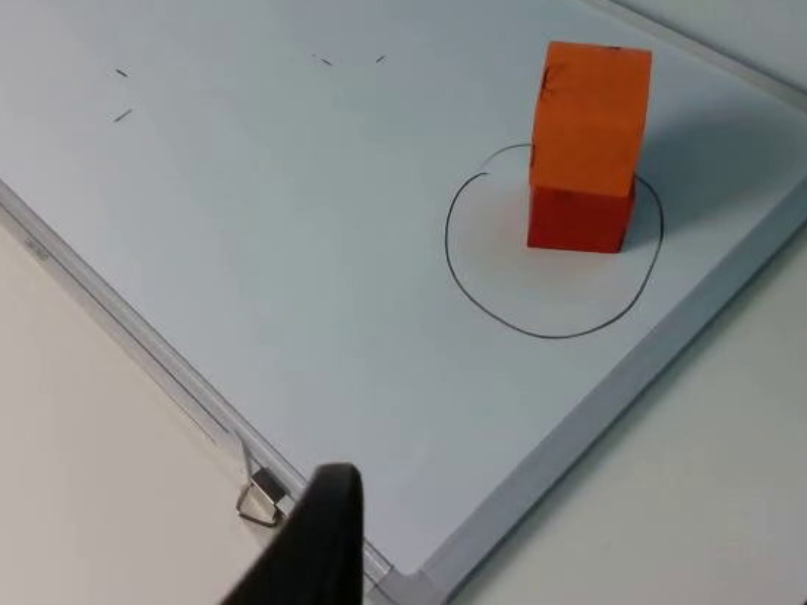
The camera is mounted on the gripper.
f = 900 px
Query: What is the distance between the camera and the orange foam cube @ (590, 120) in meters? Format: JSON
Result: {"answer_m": 0.408}
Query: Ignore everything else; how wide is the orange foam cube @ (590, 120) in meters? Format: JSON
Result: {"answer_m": 0.049}
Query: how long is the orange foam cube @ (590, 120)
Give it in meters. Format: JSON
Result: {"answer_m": 0.108}
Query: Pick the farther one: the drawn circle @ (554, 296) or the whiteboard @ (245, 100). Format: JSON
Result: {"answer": "whiteboard"}
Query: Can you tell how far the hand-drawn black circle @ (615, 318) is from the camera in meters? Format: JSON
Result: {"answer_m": 0.457}
